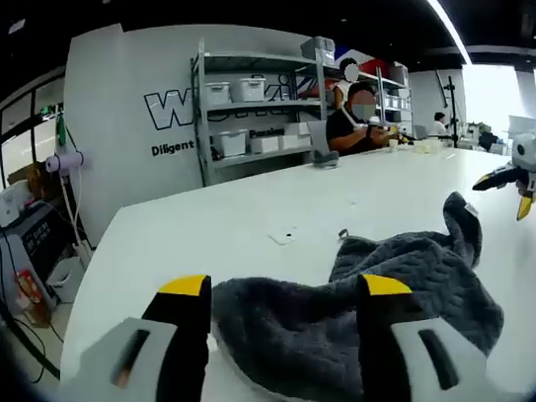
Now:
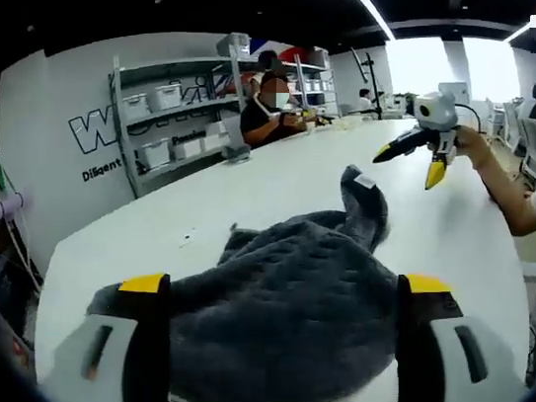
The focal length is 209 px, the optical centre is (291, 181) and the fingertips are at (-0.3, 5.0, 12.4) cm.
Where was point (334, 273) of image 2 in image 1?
[451, 287]
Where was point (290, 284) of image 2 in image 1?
[422, 294]
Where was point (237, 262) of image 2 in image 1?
[377, 269]
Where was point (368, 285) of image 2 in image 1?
[474, 302]
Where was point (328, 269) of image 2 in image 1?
[448, 283]
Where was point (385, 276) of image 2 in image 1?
[486, 294]
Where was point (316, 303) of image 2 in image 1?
[439, 313]
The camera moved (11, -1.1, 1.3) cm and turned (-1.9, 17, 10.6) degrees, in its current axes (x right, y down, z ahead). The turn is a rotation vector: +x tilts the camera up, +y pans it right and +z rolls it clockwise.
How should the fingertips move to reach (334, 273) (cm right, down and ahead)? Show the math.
Same point in image 1: (451, 287)
Lens distortion: too large to triangulate
Depth ≈ 21.4 cm
Right of the camera ≈ 4.8 cm
Down from the camera ≈ 10.2 cm
From the fingertips = (right, down, depth) − fingertips = (4.8, 10.2, 21.4) − (-0.3, 5.0, 12.4) = (5.1, 5.2, 9.0) cm
Is that point where the fingertips would close? no
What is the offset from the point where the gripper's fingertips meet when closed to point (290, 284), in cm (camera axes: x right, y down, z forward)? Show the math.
Same point in image 1: (422, 294)
Lens distortion: too large to triangulate
Depth ≈ 20.2 cm
Right of the camera ≈ -0.1 cm
Down from the camera ≈ 11.0 cm
From the fingertips = (right, down, depth) − fingertips = (-0.1, 11.0, 20.2) − (-0.3, 5.0, 12.4) = (0.2, 6.0, 7.8) cm
Is that point where the fingertips would close? no
